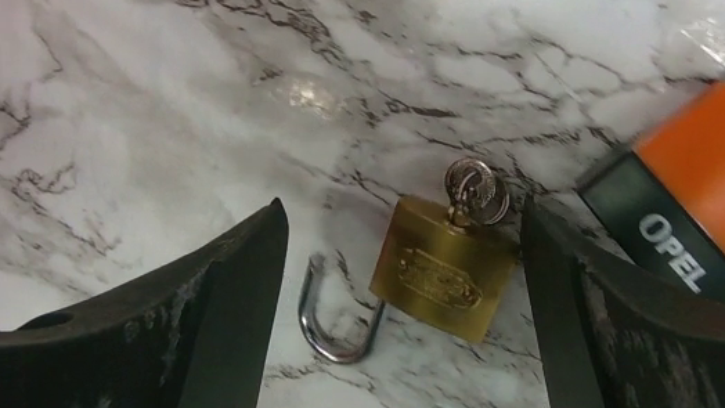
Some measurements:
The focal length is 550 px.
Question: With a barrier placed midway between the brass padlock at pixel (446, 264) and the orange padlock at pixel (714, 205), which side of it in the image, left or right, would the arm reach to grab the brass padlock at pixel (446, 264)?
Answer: left

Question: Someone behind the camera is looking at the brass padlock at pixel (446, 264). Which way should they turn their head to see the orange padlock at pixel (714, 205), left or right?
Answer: right

